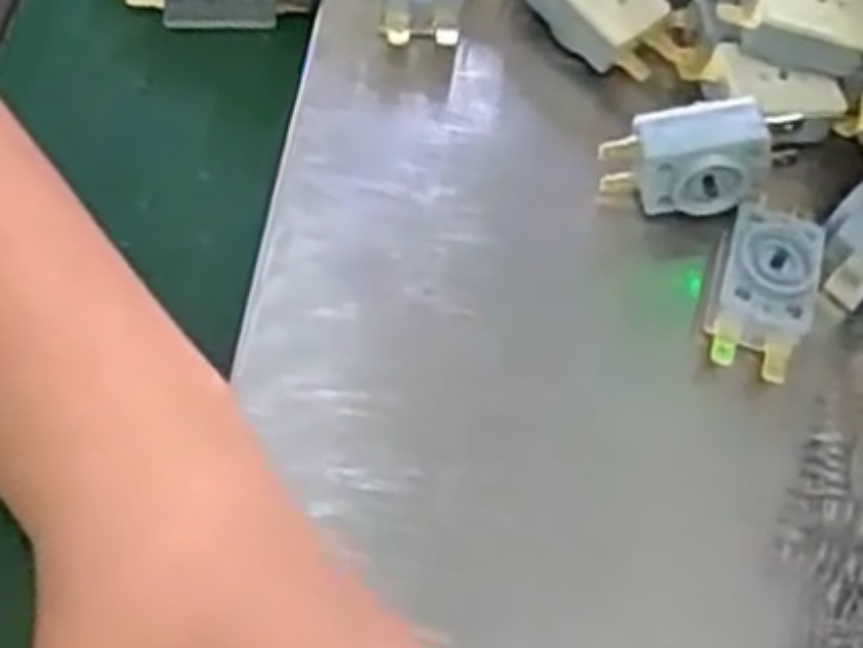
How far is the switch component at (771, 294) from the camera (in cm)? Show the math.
Edges: (807, 218), (764, 382)
True span: about 4.8 cm
Apparent span = sqrt((807 - 764)^2 + (382 - 218)^2) = 170 px
Focal length: about 1310 px
Distance from the camera = focal length * true span / apparent span = 1310 * 4.8 / 170 = 37.0 cm
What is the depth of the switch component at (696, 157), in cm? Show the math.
Edges: (599, 159), (775, 142)
True span: about 5.2 cm
Apparent span = sqrt((775 - 599)^2 + (159 - 142)^2) = 177 px
Distance from the camera = focal length * true span / apparent span = 1310 * 5.2 / 177 = 38.5 cm
